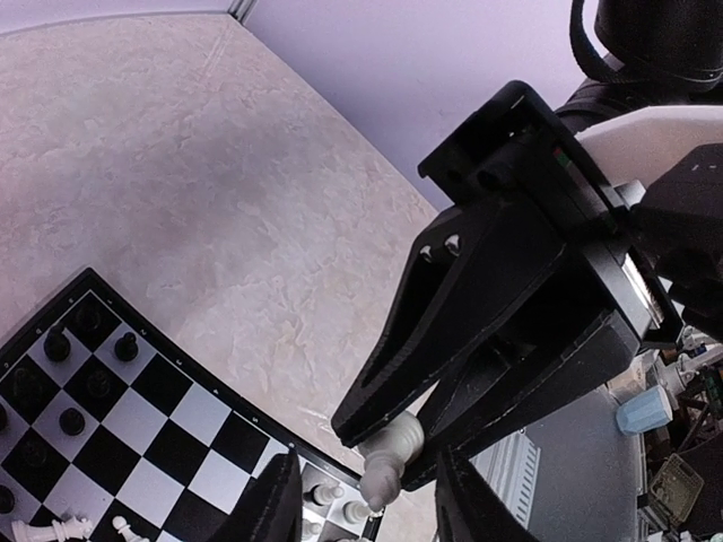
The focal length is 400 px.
1. How far does point column 175, row 509 lie from the point of view of this shot? No need to be exact.
187 millimetres
2. How far is point column 687, row 258 from me, looking through this camera? No need to be exact.
54 millimetres
3. Camera-to-point column 160, row 143 range? No need to be exact.
354 millimetres
4. What is the Euclidean distance between point column 211, row 262 and point column 212, row 259? No need to be exact.
4 millimetres
5. Guess how far point column 177, row 298 is from the lens. No need to be exact.
285 millimetres
